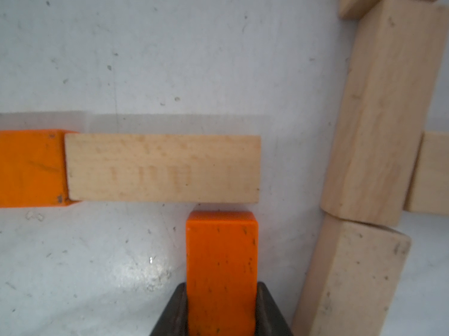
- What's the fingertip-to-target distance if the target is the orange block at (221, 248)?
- about 0.029 metres
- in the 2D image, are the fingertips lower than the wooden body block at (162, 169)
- yes
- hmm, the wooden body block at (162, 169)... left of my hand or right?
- left
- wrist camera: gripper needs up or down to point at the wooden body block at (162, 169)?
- up
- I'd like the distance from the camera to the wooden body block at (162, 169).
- about 0.079 metres
